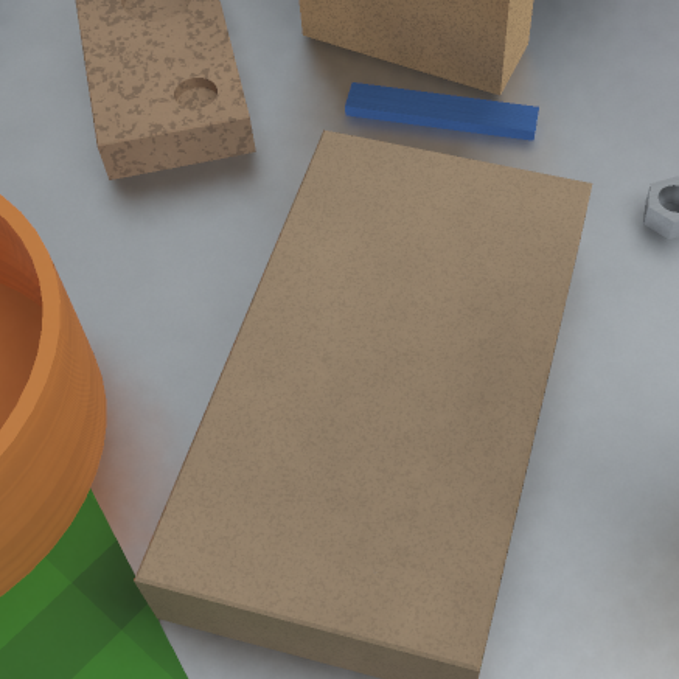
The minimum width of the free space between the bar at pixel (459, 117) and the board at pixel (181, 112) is 1.2 inches.
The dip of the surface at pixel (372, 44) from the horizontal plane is 90°.
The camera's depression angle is 57°.
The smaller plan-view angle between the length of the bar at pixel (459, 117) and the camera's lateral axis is 12°.
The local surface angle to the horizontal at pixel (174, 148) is 90°.
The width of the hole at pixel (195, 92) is 0.5 inches.
